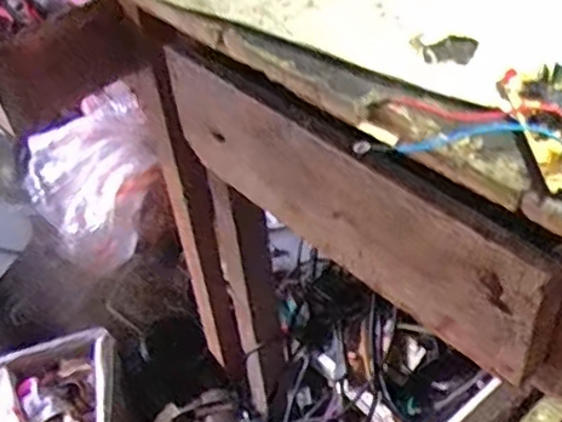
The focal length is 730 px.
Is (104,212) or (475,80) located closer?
(475,80)

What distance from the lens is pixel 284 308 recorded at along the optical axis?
1.05 meters

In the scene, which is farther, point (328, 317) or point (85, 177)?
point (85, 177)

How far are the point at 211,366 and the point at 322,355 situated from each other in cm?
31.3

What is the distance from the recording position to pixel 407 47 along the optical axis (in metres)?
0.49

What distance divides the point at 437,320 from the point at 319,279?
46.4 cm

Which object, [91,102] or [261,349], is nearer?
[261,349]

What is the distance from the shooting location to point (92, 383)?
1.07 meters

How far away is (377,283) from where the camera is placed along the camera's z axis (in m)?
0.60

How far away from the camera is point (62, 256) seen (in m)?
1.23

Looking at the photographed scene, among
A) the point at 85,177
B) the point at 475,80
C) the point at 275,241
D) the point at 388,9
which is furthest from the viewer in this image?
the point at 85,177

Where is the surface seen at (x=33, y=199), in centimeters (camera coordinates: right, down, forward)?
(-41.2, -1.9, 123.2)

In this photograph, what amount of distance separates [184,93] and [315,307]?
0.43m

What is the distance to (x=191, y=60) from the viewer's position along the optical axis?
646 millimetres

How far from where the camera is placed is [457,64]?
0.47m

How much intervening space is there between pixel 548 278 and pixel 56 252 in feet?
3.08

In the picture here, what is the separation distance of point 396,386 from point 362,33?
0.52 metres

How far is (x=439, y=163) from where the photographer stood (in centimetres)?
42.7

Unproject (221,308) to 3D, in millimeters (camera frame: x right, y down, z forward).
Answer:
(-95, 155, 1166)

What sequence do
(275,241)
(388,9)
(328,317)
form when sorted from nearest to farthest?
(388,9)
(328,317)
(275,241)

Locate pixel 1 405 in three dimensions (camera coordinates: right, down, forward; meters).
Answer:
(-0.380, 0.265, 1.008)

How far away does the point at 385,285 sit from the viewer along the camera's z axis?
0.59 metres

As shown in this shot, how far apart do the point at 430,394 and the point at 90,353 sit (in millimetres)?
521
